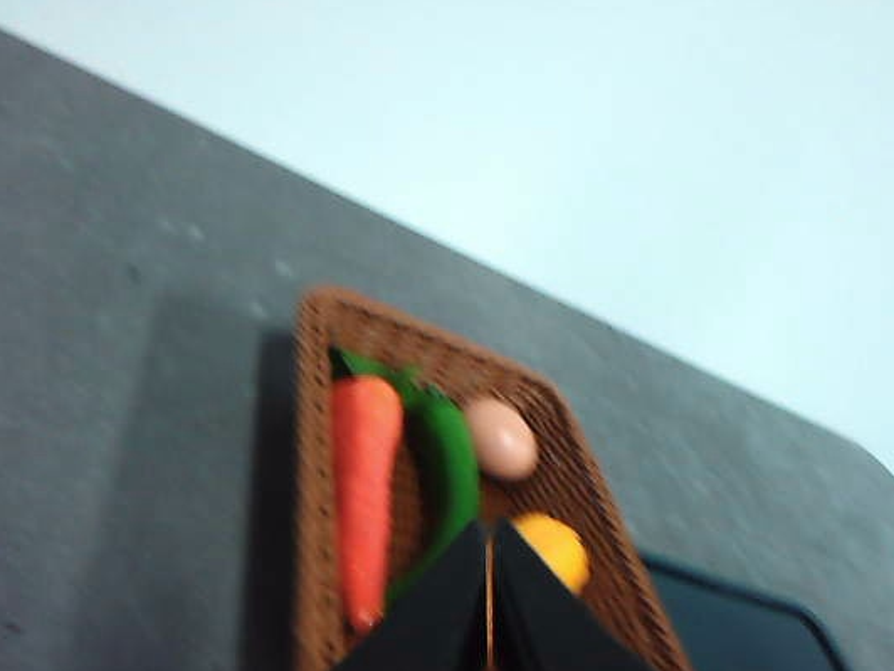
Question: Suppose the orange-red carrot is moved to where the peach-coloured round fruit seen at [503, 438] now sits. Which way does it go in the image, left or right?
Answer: Right

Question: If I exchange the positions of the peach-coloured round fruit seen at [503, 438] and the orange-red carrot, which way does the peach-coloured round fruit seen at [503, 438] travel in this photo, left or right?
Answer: Left

